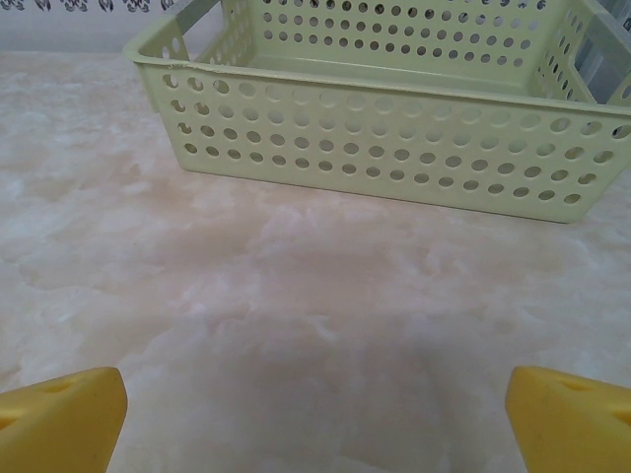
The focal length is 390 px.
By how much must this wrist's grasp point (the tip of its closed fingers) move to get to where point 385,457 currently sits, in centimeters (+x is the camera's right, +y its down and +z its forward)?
(2.7, 5.2, 6.1)

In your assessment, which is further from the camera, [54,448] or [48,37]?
[48,37]

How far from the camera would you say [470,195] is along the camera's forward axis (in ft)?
0.792

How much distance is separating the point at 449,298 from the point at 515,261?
0.170 feet

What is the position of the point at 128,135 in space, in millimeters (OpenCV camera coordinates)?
(-145, -81, 298)

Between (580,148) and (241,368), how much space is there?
0.210 metres

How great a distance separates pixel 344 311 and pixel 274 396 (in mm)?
55

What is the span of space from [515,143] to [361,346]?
13.7 cm

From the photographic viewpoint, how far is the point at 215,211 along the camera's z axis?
0.245m

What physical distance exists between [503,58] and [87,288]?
38.2 cm

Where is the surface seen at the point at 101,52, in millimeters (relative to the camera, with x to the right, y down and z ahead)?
(-225, -197, 402)

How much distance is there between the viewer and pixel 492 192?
0.781ft

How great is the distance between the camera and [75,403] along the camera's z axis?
75 millimetres

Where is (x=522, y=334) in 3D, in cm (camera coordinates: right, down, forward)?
(10.4, 4.7, 19.3)

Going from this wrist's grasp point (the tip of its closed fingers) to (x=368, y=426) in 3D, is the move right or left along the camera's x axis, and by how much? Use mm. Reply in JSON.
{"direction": "right", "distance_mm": 22}

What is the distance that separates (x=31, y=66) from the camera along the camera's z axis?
368 mm

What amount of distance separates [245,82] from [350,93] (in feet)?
0.183

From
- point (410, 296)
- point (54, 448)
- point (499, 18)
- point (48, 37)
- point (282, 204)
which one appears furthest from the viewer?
point (48, 37)

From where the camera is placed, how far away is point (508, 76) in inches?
13.93

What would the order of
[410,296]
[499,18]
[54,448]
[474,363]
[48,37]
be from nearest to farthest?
[54,448], [474,363], [410,296], [499,18], [48,37]

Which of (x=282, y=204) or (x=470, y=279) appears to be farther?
(x=282, y=204)

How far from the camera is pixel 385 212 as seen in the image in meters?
0.249

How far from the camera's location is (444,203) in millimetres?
250

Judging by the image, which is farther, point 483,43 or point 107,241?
point 483,43

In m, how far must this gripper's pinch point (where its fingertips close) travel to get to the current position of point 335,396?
0.084

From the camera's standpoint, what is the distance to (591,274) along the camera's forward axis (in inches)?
8.67

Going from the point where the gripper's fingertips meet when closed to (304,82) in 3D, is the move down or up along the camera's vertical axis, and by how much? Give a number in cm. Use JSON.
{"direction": "up", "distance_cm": 11.7}
